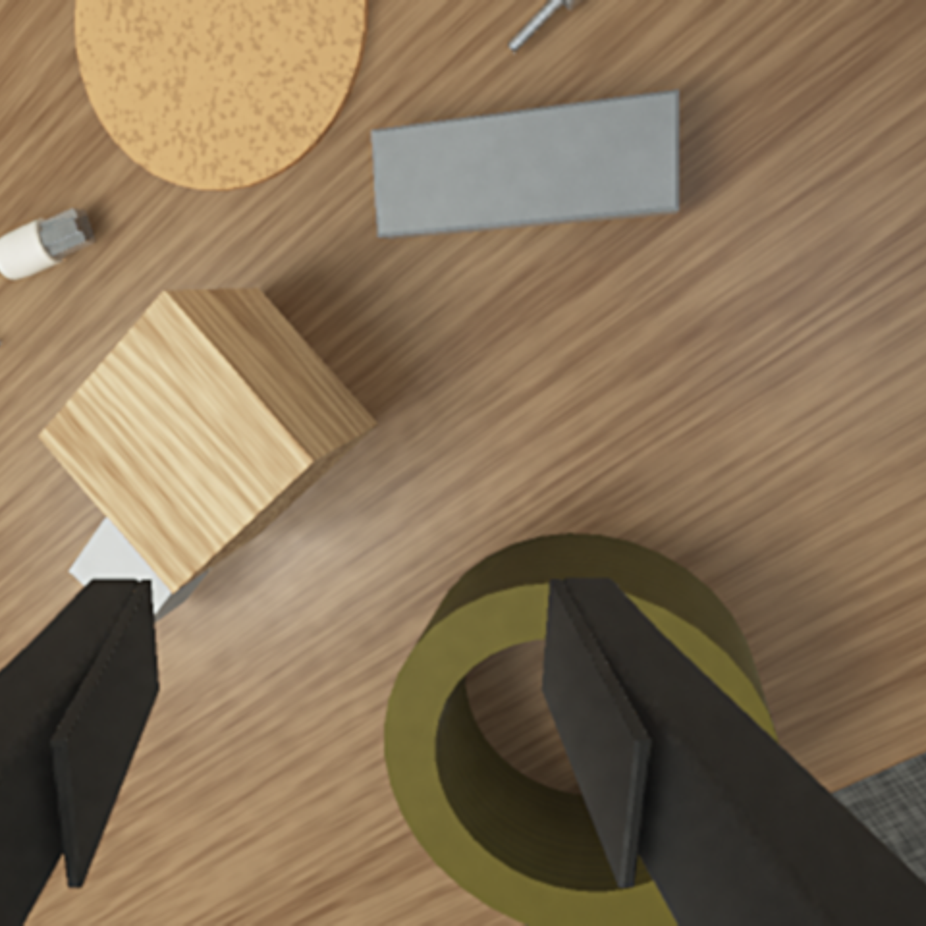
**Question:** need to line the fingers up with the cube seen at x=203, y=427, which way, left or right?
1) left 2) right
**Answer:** 1)

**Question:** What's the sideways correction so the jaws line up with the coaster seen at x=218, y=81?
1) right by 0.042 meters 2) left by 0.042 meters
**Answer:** 2)

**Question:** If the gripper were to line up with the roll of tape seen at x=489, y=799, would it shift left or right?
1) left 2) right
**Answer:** 2)

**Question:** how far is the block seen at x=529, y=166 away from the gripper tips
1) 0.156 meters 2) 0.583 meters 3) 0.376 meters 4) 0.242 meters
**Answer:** 1)

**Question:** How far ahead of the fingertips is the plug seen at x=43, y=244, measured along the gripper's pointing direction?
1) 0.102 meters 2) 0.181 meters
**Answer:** 2)

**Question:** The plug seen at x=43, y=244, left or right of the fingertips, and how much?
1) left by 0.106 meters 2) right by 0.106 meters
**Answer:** 1)

